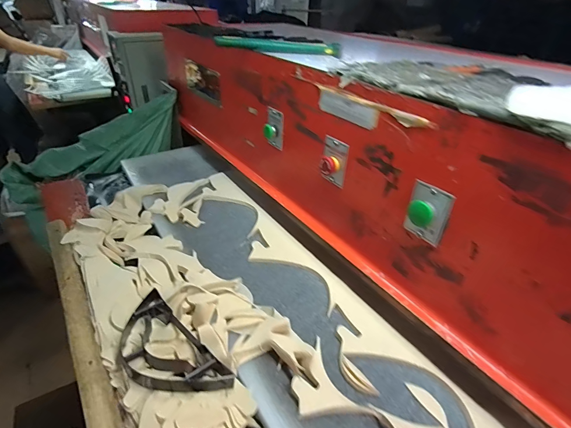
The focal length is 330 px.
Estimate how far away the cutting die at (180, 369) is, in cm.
56.7
